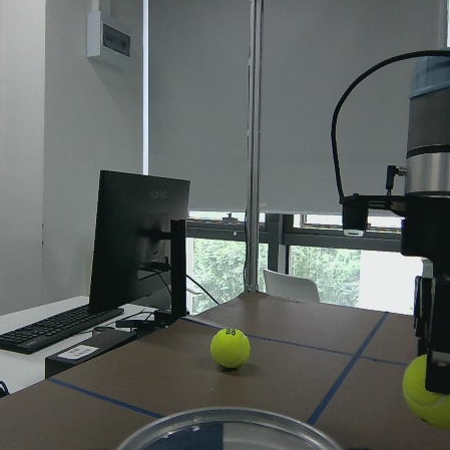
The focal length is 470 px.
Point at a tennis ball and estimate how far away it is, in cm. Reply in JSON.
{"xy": [229, 345], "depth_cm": 78.5}
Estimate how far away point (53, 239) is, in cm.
236.8
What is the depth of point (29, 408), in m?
0.64
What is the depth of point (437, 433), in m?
0.59
